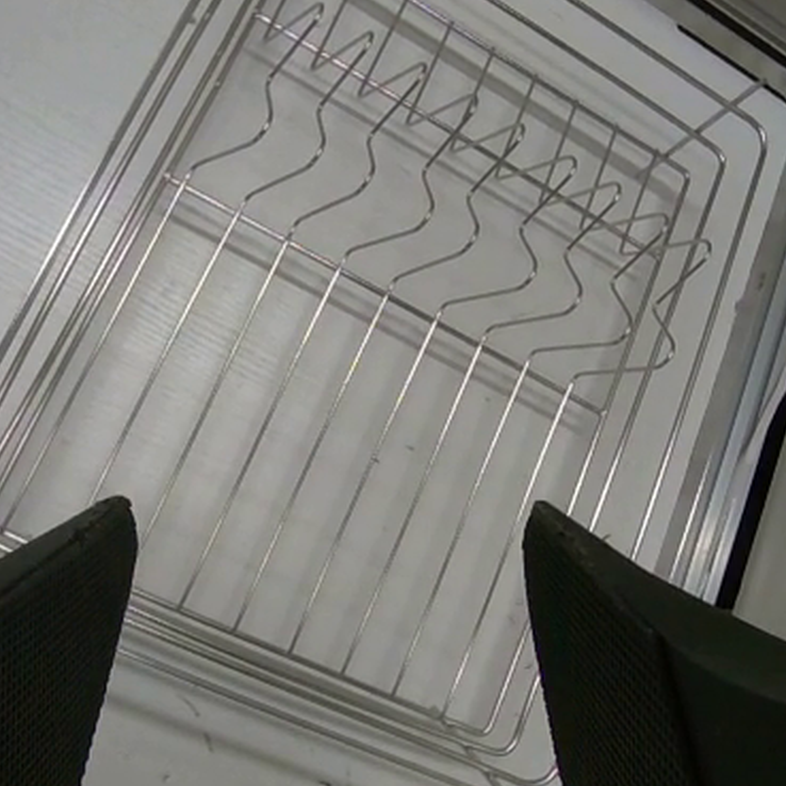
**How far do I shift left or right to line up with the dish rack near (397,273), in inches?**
right by 0.9

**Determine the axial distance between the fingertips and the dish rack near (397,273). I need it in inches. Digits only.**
11.4

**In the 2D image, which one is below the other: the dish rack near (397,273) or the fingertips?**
the fingertips

